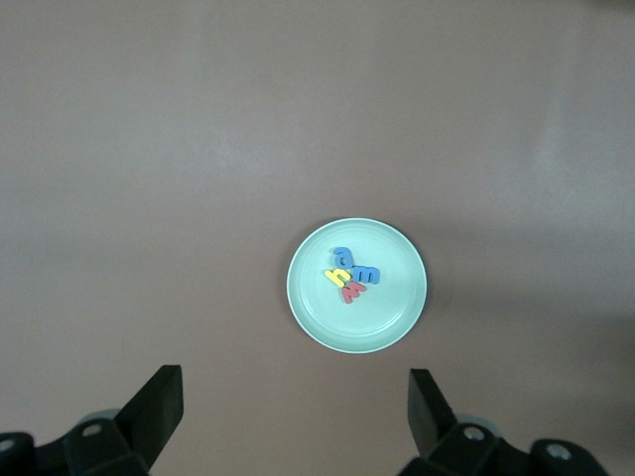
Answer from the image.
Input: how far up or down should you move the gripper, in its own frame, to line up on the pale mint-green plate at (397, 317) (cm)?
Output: down: 8.6 cm
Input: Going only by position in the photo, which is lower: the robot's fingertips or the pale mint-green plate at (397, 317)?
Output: the robot's fingertips
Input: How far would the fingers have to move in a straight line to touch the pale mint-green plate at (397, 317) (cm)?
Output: 42.9 cm
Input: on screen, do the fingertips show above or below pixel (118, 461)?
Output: above
